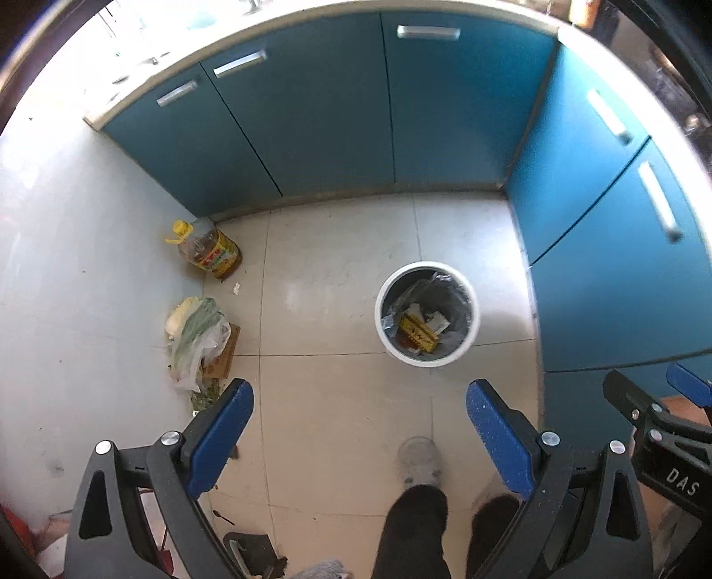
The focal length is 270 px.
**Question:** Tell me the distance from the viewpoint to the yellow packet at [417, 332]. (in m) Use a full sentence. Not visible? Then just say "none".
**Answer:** The yellow packet at [417, 332] is at a depth of 0.779 meters.

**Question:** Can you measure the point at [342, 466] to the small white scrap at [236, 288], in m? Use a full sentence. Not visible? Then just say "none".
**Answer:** The distance separating the point at [342, 466] and the small white scrap at [236, 288] is roughly 0.754 meters.

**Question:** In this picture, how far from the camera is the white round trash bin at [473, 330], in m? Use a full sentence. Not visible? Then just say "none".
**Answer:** The distance between the camera and the white round trash bin at [473, 330] comes out to 0.573 meters.

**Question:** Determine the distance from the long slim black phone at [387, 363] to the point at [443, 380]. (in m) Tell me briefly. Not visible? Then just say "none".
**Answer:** none

